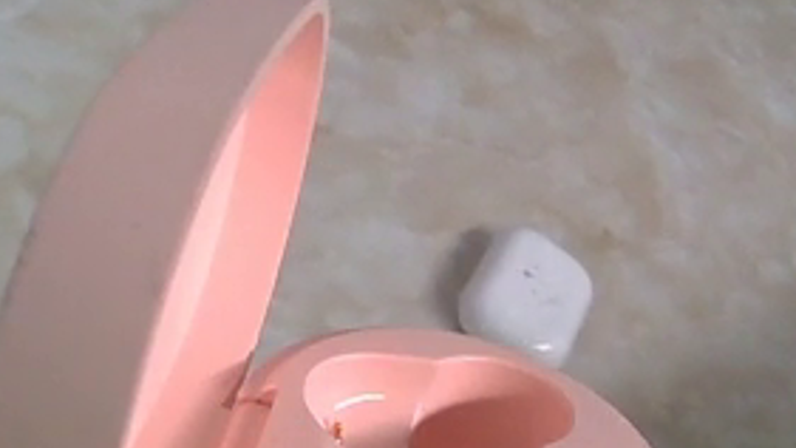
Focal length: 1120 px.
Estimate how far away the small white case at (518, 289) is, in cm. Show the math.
Actual span ~ 4.5 cm
Opposite edges: (477, 269), (583, 322)
Span in the image = sqrt((583 - 477)**2 + (322 - 269)**2) = 119 px
Distance = focal length * actual span / span in the image = 1120 * 4.5 / 119 = 42.4 cm
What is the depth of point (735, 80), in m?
0.618
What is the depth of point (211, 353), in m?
0.097
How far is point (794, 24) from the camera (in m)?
0.696
